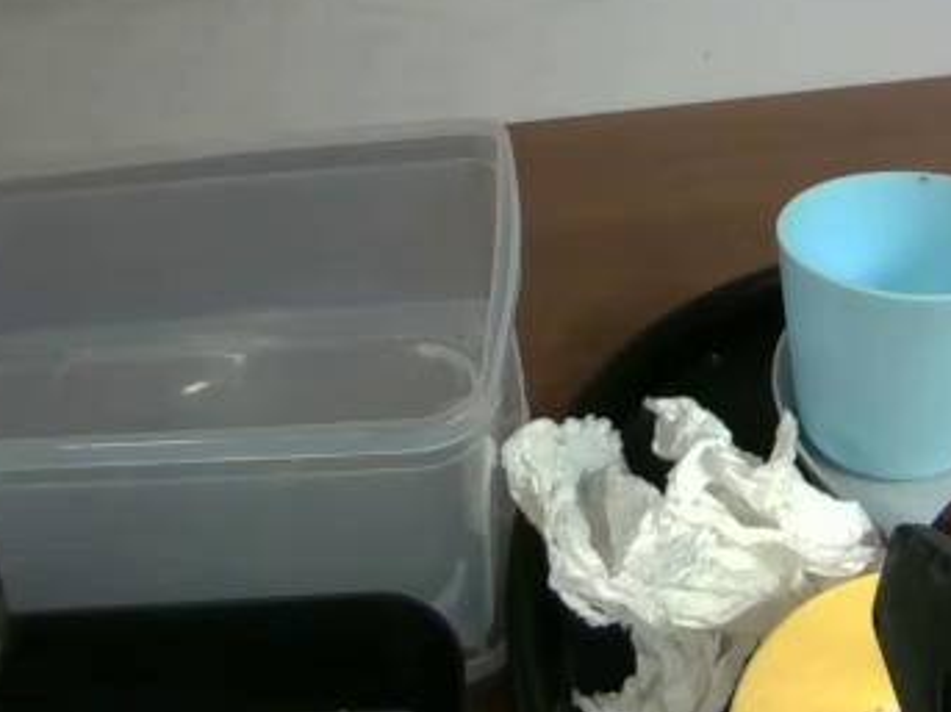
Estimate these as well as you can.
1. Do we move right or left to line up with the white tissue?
That's right.
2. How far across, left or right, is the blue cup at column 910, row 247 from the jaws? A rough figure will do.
0.16 metres to the right to line up with the blue cup.
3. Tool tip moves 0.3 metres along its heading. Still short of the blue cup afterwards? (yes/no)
no
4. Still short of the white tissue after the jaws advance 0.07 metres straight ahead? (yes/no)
yes
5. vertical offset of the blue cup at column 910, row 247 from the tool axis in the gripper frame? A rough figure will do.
For the arm to point straight at the blue cup at column 910, row 247, its up/down shift in the gripper's frame is 0.06 metres down.
